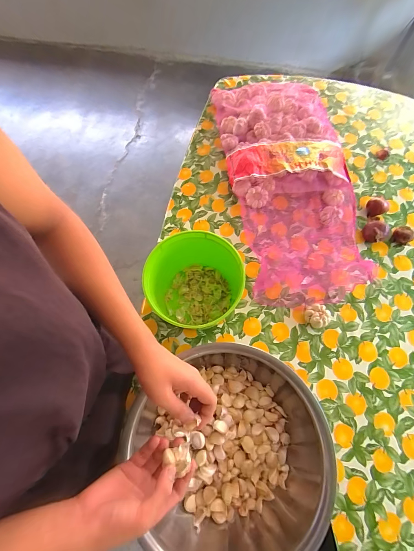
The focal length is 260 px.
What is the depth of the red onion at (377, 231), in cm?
74.1
